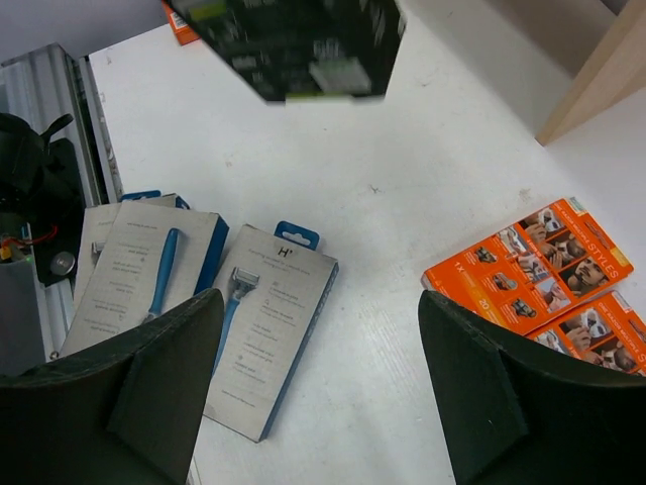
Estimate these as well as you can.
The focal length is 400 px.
Q1. If the gripper visits the orange pack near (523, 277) and then comes home, is the outward part of the trip rightward as seen from the wrist camera?
A1. Yes.

Q2. Relative to the orange pack, is a rightward gripper move in the camera view a move toward or away from it?
A2. Toward.

